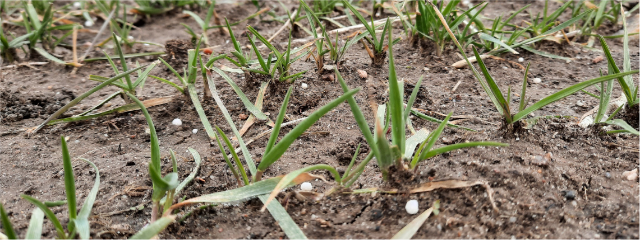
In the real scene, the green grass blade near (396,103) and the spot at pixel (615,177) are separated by 10.2 centimeters, point to point.
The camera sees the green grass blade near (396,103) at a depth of 19.8 centimeters.
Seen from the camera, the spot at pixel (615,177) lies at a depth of 22.7 centimeters.
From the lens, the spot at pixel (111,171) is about 25.2 centimeters away.
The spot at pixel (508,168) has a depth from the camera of 21.8 centimeters.
